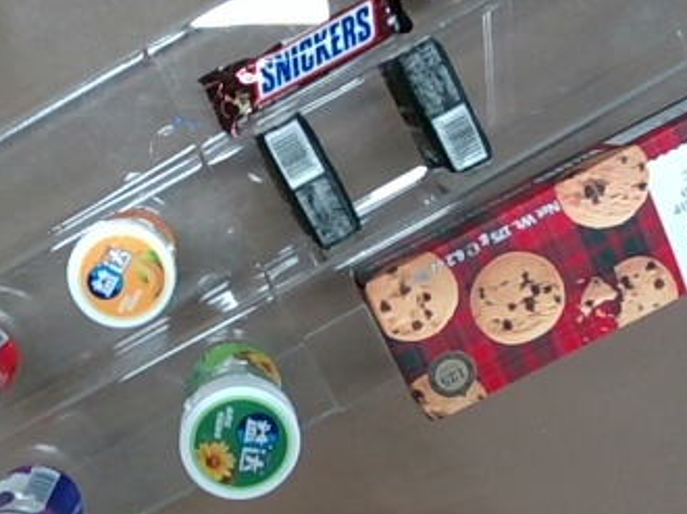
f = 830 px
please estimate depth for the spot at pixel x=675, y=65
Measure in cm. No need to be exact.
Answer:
~58 cm
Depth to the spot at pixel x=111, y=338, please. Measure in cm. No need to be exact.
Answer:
~55 cm
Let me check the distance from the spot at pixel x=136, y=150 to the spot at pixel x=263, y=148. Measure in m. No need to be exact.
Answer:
~0.14 m
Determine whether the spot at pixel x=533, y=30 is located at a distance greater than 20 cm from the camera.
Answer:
yes
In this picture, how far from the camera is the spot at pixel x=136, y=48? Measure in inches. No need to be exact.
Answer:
~21 in
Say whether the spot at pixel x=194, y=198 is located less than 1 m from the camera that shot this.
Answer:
yes
